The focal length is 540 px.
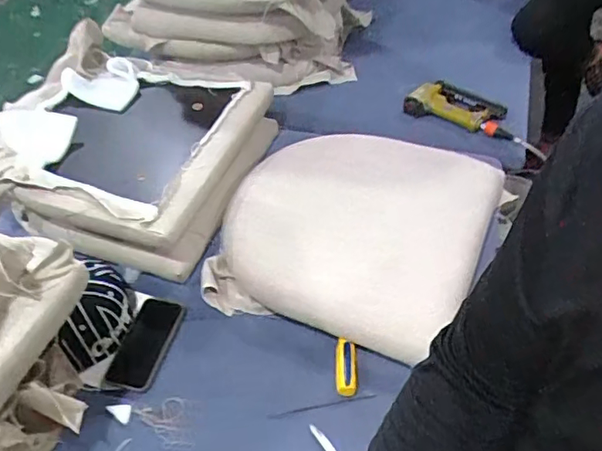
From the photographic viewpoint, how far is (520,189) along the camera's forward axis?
1026mm

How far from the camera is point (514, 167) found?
1058mm

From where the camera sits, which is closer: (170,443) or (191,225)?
(170,443)

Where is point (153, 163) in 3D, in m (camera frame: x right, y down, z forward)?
(-0.300, -0.127, 1.104)

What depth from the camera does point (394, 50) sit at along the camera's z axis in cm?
130.7

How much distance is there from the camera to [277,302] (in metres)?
0.902

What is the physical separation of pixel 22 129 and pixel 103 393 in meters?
0.601

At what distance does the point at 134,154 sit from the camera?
1064 millimetres

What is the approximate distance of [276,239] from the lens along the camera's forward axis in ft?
3.027

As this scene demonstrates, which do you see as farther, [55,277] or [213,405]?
[213,405]

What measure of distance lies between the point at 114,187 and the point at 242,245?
0.345m

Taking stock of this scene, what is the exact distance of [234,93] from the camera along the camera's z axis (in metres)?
1.083

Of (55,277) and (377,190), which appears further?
(377,190)

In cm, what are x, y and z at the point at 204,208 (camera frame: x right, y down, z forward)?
(-17.7, -3.0, 99.2)

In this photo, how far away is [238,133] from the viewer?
1.072m

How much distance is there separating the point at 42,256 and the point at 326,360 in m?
0.437

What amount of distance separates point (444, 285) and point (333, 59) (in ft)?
2.227

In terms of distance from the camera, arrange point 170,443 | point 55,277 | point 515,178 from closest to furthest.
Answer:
point 55,277 → point 170,443 → point 515,178

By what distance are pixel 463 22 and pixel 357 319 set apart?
2.964 feet

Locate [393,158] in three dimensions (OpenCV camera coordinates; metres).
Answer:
(0.178, -0.129, 1.047)

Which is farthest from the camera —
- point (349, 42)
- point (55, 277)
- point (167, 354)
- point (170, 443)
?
point (349, 42)

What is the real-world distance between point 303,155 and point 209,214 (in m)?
0.207

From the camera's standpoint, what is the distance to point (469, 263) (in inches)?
35.50
